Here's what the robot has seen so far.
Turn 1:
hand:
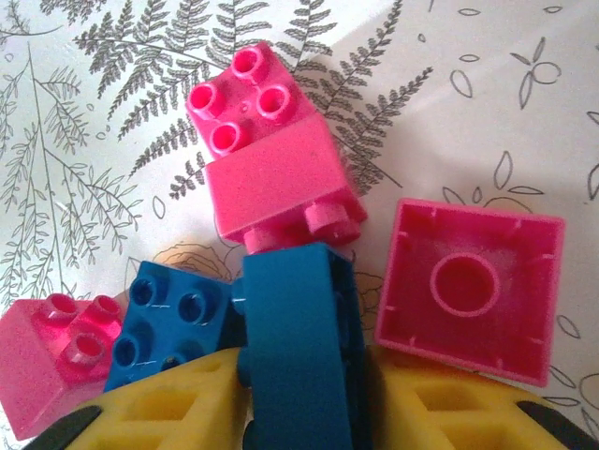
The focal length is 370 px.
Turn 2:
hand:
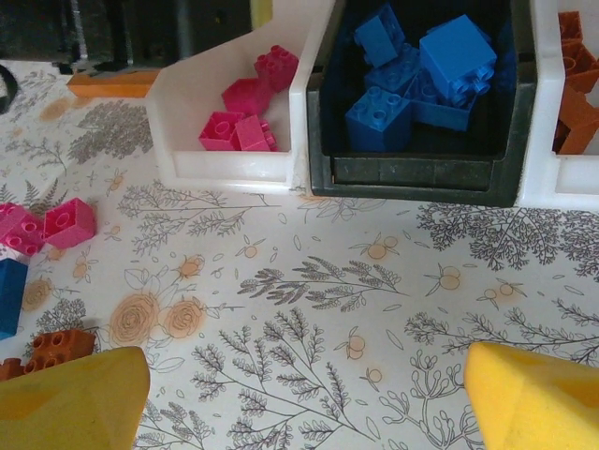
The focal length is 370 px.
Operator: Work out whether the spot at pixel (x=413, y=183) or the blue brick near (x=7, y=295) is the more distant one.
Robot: the blue brick near (x=7, y=295)
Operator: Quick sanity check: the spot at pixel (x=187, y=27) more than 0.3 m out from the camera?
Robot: no
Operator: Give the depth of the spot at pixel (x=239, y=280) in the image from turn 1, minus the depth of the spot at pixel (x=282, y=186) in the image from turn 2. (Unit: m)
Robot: -0.161 m
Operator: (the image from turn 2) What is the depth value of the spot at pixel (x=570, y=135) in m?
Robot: about 0.212 m
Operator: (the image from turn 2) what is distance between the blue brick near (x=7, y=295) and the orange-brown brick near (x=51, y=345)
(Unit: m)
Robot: about 0.080 m
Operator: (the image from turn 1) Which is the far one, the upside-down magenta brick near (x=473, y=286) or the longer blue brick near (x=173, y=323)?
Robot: the longer blue brick
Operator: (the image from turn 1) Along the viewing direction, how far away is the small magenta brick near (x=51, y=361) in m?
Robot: about 0.093 m
